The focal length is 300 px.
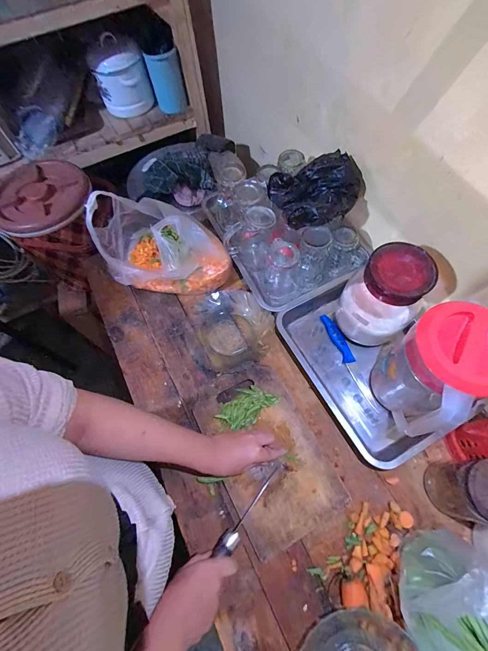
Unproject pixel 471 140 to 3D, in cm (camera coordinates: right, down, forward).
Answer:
(31.5, -25.6, 41.2)

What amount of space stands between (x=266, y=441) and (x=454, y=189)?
1.633 ft

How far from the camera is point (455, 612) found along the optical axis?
357 millimetres

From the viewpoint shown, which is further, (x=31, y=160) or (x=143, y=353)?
(x=31, y=160)

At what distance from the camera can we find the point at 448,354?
0.376m

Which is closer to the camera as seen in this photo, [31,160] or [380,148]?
[380,148]

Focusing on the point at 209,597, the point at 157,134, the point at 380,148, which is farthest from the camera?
the point at 157,134

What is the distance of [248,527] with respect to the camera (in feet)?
1.575

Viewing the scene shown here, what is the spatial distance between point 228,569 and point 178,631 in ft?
0.314

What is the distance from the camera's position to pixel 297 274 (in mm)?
635

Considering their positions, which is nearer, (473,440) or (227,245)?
(473,440)

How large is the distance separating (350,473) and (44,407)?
48.7 centimetres

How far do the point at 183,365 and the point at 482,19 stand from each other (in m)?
0.649

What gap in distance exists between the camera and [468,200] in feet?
1.475

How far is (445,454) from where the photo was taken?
52.9cm

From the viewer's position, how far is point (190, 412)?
0.563 meters

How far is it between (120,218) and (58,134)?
552 millimetres

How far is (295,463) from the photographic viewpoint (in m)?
0.521

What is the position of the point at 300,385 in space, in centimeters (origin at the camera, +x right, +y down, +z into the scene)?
(11.3, 11.9, 59.4)

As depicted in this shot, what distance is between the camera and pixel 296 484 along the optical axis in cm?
50.8

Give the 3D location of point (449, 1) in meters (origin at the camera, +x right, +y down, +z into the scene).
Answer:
(0.246, -0.388, 0.355)

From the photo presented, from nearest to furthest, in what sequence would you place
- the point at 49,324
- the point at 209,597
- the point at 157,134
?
the point at 209,597
the point at 157,134
the point at 49,324

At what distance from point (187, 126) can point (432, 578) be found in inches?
51.94
